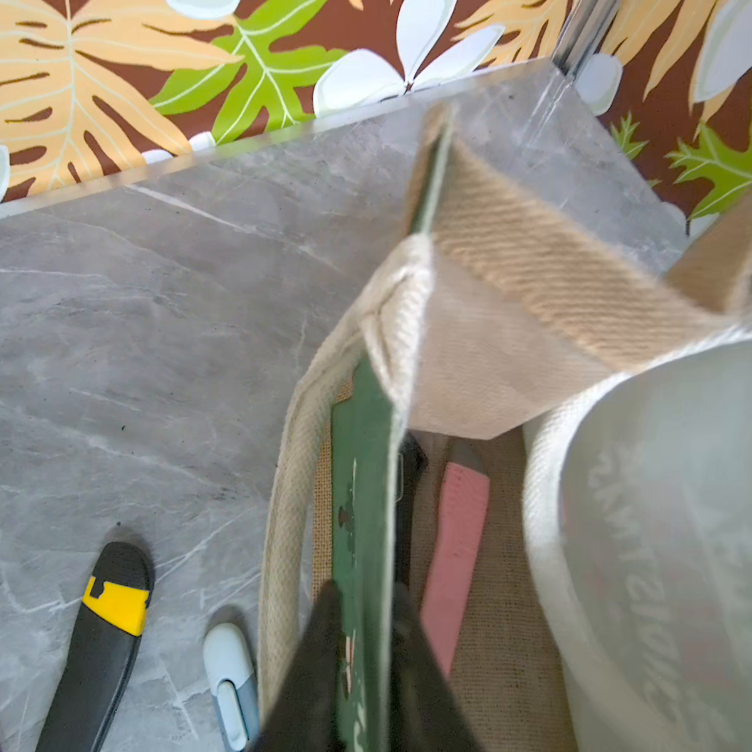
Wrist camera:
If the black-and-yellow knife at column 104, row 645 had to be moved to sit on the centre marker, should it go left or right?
right
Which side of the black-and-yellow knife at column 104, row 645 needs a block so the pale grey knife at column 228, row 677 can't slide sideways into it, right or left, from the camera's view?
right
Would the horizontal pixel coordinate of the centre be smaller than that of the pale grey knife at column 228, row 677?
no
